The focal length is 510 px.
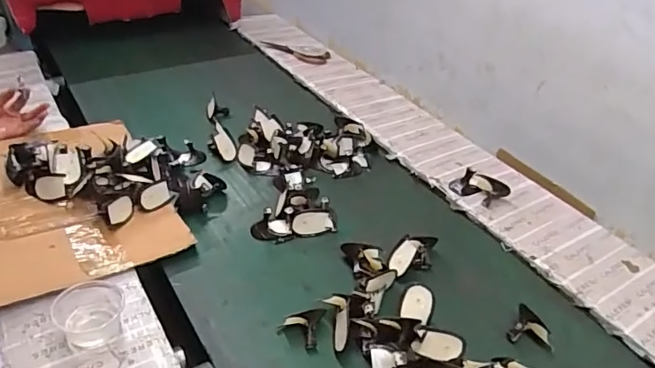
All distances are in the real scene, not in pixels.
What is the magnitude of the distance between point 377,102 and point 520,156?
36.60 inches

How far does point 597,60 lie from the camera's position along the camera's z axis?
1.681 meters

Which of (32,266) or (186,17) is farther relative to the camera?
(186,17)

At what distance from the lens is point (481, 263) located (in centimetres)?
87.5

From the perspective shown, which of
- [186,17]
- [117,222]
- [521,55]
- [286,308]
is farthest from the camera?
[521,55]

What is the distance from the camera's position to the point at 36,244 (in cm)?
79.3

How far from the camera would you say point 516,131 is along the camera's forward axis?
1971mm

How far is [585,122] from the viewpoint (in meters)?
1.759

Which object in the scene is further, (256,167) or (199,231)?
(256,167)

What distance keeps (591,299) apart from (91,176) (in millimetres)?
869

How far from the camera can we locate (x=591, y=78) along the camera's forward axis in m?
1.706

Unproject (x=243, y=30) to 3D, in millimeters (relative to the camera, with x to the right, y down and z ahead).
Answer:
(-261, -476, 1567)

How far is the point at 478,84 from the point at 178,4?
3.886 ft

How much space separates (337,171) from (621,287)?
21.28 inches

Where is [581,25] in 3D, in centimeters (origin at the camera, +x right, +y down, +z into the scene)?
(82.1, -51.6, 168.5)

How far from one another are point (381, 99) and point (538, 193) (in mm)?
462

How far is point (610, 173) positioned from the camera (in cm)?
173.6

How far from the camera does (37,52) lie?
1359 mm

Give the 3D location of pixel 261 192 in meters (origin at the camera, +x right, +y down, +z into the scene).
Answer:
(-0.132, 0.018, 1.004)

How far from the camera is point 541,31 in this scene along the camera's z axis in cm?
178.0

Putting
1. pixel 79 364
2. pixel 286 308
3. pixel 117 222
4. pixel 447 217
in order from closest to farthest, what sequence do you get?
pixel 79 364, pixel 286 308, pixel 117 222, pixel 447 217

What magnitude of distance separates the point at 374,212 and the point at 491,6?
50.08 inches

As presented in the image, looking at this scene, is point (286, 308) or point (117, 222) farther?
point (117, 222)
